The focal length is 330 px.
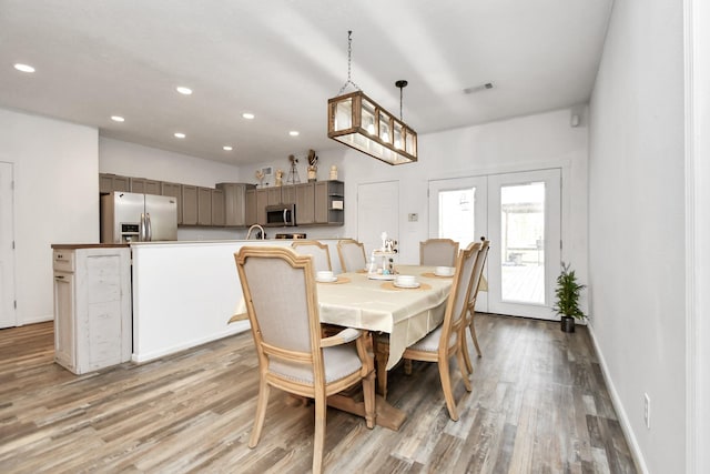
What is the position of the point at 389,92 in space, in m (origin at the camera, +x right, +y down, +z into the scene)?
(0.38, -1.58, 3.60)

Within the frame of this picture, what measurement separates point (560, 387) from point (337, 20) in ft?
10.2

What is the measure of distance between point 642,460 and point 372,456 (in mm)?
1248

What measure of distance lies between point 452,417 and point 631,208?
61.1 inches

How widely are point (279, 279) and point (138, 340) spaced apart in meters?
2.27

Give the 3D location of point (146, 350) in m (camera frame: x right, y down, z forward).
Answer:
(-1.87, 1.02, 2.95)

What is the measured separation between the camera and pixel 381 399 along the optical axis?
7.11 ft

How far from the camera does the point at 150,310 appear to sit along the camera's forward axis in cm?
299

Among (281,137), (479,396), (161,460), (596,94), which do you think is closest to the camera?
(161,460)

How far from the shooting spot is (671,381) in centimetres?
118

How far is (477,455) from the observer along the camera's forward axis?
1.66 meters

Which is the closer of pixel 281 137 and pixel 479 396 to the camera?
pixel 479 396

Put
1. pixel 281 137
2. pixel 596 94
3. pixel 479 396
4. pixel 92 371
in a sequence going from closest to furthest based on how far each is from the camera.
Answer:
pixel 479 396 < pixel 92 371 < pixel 596 94 < pixel 281 137

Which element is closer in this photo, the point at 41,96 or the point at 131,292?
the point at 131,292

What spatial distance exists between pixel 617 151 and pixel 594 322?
6.65 ft

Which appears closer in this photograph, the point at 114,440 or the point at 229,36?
the point at 114,440

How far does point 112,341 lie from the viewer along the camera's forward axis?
2836 millimetres

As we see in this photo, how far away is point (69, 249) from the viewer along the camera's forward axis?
2.75 m

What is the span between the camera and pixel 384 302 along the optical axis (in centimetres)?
182

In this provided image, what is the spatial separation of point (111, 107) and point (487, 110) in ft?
15.2

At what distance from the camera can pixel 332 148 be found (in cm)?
605

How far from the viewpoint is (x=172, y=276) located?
3143mm

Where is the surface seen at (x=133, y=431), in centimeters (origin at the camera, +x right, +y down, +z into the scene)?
(-127, 111, 188)
